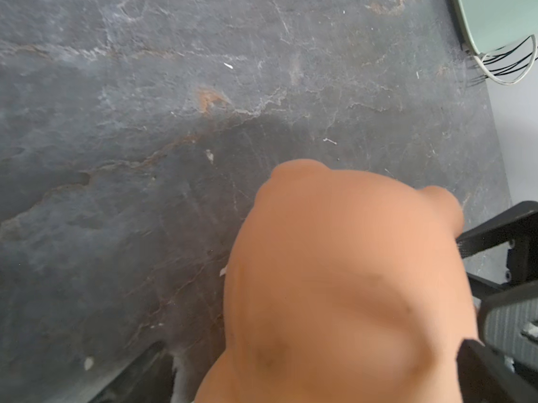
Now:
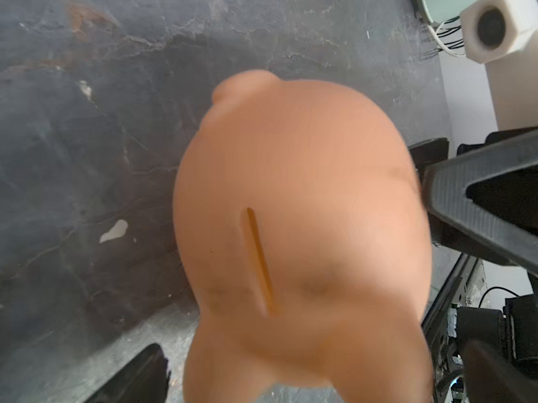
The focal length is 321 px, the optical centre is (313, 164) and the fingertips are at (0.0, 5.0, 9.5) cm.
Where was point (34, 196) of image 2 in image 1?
[180, 240]
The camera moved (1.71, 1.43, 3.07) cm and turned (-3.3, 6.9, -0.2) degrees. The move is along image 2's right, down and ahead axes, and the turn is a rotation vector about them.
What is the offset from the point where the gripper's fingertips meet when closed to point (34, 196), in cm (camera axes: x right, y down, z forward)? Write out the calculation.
Match in image 1: (180, 240)
Lens distortion: small
Without the rotation = (180, 240) rotated by (3.3, -6.9, 0.2) degrees = (134, 224)
Parallax in x = 134 - 34 = 100 px
Pixels from centre = 134 - 313 = -179 px
Depth = (focal length * move right - pixels from centre * move ahead) / parallax = (321 * 1.71 - (-179) * 3.07) / 100 = (548.91 - (-549.53)) / 100 = 1098.44 / 100 = 11.0 cm
Right of the camera = (x - centre x) * depth / focal length = (34 - 313) * 11.0 / 321 = -9.6 cm
Down from the camera = (y - centre y) * depth / focal length = (196 - 164) * 11.0 / 321 = 1.1 cm
From the fingertips = (right, down, depth) - fingertips = (-9.6, 1.1, 11.0) - (0.0, 5.0, 9.5) = (-9.6, -3.9, 1.5) cm
Between the fingers? no
